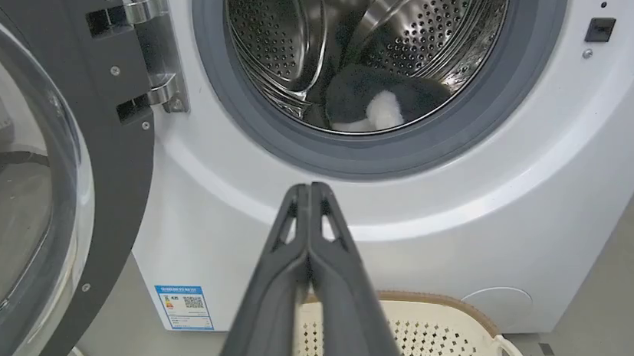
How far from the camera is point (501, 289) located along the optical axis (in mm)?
523

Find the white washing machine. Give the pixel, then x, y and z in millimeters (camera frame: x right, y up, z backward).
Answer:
[495, 220], at (210, -51, -448)

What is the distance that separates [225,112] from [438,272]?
1.119ft

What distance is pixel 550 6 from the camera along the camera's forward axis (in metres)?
0.326

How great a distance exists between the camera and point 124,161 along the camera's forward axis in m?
0.327

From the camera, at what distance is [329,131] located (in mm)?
492

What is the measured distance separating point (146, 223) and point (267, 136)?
0.642 feet

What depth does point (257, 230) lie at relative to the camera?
46.4cm

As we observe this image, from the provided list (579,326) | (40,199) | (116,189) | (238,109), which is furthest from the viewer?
(579,326)

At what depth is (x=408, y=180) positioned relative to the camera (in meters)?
0.443

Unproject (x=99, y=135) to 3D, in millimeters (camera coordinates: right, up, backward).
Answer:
(-179, 35, -297)

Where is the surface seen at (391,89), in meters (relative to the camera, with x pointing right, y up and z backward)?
(0.117, 0.142, -0.599)

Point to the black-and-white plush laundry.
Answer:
(374, 105)

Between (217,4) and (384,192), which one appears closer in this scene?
(217,4)

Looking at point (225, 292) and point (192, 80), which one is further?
point (225, 292)

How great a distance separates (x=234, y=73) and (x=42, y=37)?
16.6cm

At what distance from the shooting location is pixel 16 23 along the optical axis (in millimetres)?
225

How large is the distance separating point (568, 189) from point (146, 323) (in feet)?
2.174

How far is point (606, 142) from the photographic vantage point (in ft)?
1.261
